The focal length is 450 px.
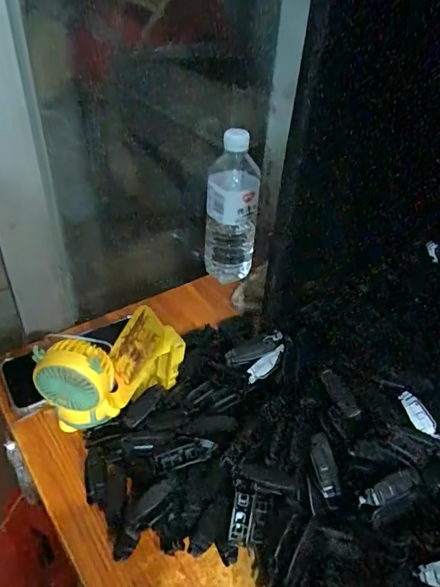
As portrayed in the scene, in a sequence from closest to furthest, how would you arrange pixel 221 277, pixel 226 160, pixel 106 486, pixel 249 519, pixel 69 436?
pixel 249 519 < pixel 106 486 < pixel 69 436 < pixel 226 160 < pixel 221 277

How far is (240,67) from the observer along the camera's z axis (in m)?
0.45

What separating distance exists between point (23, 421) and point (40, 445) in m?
0.03

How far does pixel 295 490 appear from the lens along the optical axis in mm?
365

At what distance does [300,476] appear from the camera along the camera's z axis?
36.9cm

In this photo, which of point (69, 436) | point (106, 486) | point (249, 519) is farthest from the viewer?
point (69, 436)

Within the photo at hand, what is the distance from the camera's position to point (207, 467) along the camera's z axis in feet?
1.25

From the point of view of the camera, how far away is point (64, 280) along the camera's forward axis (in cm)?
91.4

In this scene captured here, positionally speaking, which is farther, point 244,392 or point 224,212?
point 224,212

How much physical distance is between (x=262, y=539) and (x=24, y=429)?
0.26 m

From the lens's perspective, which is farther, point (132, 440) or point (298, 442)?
point (132, 440)

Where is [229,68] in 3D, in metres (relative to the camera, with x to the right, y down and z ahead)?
(0.009, -0.219, 0.433)

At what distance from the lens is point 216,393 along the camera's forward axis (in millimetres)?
426

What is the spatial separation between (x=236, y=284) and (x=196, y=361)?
21.2 cm

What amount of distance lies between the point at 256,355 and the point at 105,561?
21.7 centimetres

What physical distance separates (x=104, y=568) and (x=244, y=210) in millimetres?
426

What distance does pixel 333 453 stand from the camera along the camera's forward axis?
36.9cm

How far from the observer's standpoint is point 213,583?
350mm

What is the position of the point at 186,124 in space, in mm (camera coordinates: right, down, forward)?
(-37, -189, 498)

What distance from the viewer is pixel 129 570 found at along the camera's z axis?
35.5 cm

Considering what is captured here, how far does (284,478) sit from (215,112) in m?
0.39

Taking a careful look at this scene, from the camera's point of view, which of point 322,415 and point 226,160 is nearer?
point 322,415

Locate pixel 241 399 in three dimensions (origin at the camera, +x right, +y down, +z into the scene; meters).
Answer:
(0.020, 0.099, 0.416)
